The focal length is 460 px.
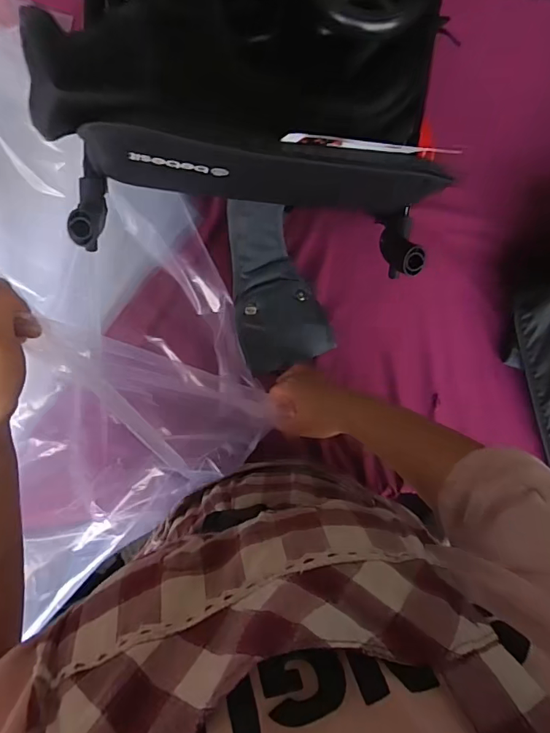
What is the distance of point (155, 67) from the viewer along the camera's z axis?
0.447 m

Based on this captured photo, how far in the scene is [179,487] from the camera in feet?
1.924

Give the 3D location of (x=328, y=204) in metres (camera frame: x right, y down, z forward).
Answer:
(0.079, -0.238, 0.677)

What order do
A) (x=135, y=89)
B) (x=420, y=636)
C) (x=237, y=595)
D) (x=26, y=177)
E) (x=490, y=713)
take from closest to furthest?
(x=490, y=713) < (x=420, y=636) < (x=237, y=595) < (x=135, y=89) < (x=26, y=177)

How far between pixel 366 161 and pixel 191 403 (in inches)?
15.25

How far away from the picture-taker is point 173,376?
0.653m

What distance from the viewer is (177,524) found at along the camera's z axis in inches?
19.14

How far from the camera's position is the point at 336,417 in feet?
1.829

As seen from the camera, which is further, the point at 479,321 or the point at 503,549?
the point at 479,321

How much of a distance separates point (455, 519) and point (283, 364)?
33.3 centimetres

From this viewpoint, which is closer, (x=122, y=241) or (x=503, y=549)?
(x=503, y=549)

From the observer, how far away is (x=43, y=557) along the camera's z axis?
25.53 inches

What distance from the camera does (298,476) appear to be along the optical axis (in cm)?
51.5

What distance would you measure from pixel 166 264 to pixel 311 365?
0.254 meters

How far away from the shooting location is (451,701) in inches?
7.92

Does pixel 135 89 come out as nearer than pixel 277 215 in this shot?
Yes

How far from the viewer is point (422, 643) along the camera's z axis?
222 mm

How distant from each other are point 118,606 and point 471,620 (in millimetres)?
195

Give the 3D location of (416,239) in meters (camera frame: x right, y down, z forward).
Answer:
(0.219, -0.197, 0.716)

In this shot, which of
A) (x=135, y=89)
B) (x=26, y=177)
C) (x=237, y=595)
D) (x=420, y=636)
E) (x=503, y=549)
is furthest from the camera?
(x=26, y=177)

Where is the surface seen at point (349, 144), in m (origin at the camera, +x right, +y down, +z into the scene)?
(0.067, -0.200, 0.416)

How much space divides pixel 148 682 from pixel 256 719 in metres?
0.058

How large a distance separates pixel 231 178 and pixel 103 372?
319 mm
